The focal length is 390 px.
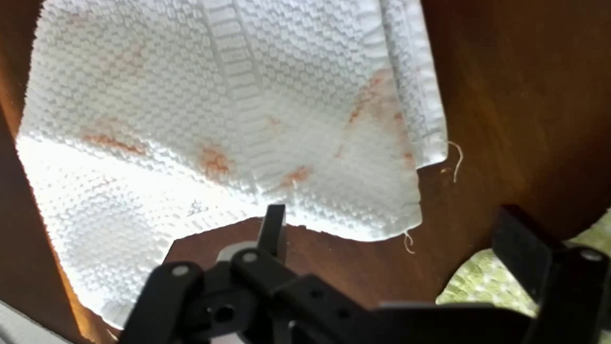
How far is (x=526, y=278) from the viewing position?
0.134 m

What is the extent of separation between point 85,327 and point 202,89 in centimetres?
21.5

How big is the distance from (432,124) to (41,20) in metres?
0.183

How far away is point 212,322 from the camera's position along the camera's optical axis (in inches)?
4.45

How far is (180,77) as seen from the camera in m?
0.182

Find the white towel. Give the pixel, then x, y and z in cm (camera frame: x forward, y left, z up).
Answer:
[215, 87], at (18.1, 4.1, 3.9)

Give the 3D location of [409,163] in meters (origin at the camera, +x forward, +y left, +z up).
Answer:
(0.182, -0.049, 0.004)

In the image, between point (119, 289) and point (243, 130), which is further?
point (119, 289)

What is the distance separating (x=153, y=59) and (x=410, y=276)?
0.177m

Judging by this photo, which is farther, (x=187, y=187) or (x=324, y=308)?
(x=187, y=187)

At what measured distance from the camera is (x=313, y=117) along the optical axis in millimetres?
183

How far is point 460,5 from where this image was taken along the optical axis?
16.2 cm

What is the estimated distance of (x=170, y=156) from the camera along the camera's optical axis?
18.1 cm

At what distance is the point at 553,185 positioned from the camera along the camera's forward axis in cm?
18.7

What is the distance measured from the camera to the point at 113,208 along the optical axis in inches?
8.61

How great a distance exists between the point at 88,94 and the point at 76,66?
0.045 feet

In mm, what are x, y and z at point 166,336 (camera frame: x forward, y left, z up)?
(85, 30, -36)

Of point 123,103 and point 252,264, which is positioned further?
point 123,103
